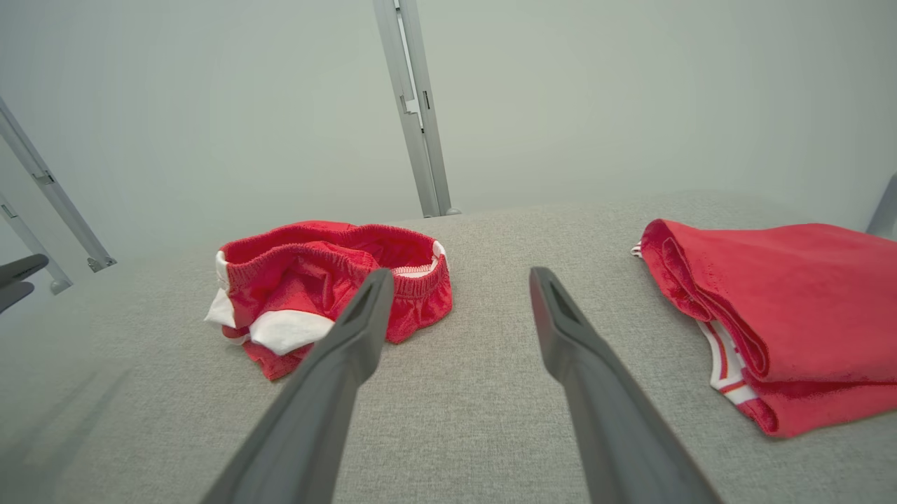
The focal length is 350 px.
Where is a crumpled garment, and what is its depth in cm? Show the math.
Location: (329, 280)
Opposite edges: (213, 323), (445, 253)
Span in pixels = √((445 − 213)² + (323 − 253)²) = 242 px
Real span ≈ 19.4 cm
Depth = focal length × real span ÷ span in pixels = 350 × 19.4 ÷ 242 = 28.1 cm
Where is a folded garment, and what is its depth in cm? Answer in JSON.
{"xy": [784, 302], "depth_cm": 21.4}
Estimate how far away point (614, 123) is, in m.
0.687
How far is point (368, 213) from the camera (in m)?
0.841
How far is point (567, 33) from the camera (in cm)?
62.0
